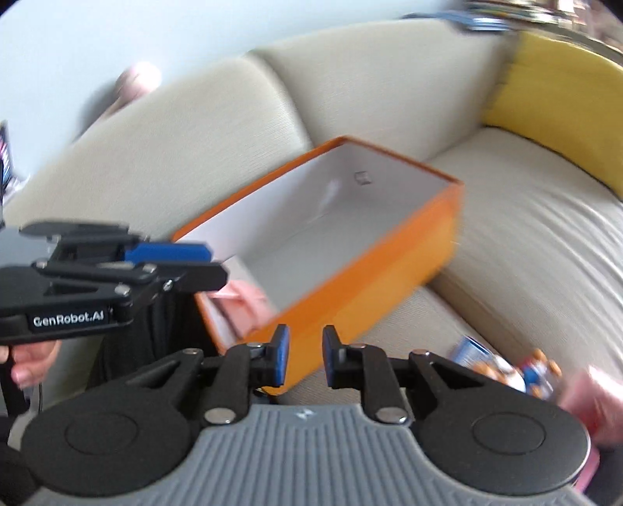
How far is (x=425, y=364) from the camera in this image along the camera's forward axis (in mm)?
77

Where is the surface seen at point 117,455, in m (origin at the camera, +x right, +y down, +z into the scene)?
(-0.041, 0.038, 0.039)

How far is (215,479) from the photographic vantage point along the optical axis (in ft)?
0.13

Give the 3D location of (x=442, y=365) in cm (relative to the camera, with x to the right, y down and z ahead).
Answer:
(3.7, 2.8, 7.6)

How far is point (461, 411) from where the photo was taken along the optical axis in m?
0.05

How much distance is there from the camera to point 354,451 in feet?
0.16

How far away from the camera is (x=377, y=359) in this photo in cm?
8.2

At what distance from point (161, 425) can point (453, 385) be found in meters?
0.07

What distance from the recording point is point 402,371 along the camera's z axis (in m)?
0.08

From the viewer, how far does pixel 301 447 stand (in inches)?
1.93

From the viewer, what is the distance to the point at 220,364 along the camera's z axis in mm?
78

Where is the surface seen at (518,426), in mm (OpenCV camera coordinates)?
(46, 36, 46)

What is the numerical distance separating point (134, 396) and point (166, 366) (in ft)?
0.05

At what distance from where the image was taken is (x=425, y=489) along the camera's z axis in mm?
37

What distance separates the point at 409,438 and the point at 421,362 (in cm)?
3.2

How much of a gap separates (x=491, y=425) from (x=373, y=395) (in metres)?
0.03
